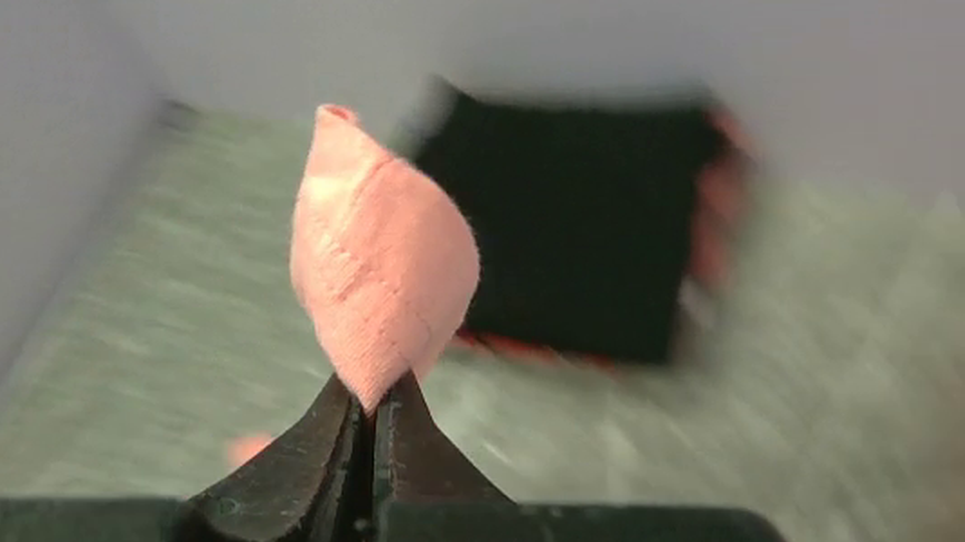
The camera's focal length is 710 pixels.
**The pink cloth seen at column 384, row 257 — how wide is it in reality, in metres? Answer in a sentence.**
I'd estimate 0.032 metres.

